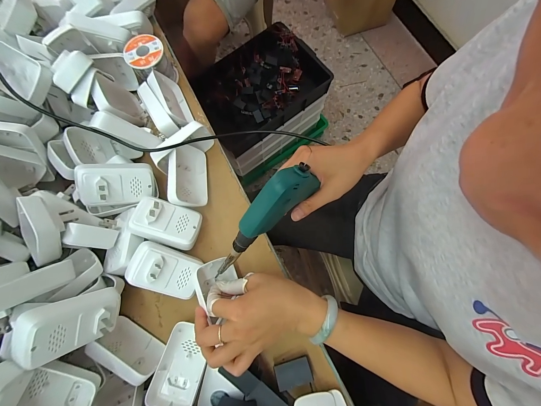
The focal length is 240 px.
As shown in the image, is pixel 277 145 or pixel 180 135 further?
pixel 277 145

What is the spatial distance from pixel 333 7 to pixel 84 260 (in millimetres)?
1577

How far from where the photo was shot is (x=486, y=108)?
0.207 m

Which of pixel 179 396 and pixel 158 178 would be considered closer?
pixel 179 396

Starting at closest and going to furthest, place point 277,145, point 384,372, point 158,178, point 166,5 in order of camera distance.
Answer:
point 384,372
point 158,178
point 277,145
point 166,5

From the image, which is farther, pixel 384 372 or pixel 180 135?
pixel 180 135

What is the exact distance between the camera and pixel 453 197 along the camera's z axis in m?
0.236

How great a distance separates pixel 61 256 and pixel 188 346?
0.214 m

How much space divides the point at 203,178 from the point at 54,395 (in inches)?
12.38

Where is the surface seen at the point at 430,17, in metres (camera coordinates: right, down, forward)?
(0.861, -0.996, 1.267)

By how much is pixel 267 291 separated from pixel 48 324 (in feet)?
0.738

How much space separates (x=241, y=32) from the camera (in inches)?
51.05

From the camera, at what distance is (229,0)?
2.268 feet

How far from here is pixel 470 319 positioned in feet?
0.700

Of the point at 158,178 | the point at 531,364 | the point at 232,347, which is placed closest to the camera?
the point at 531,364

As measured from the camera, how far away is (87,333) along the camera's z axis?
0.274 meters

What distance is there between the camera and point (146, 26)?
0.420 m

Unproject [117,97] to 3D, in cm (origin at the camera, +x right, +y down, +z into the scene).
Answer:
(-25.2, -17.4, 38.8)

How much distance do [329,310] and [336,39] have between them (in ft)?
4.976

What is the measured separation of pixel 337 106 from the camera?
124.4cm

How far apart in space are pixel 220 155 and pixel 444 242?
335 millimetres

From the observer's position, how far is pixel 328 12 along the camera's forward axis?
1.338 meters

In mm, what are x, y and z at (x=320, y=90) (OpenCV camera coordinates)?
(193, -430, 902)
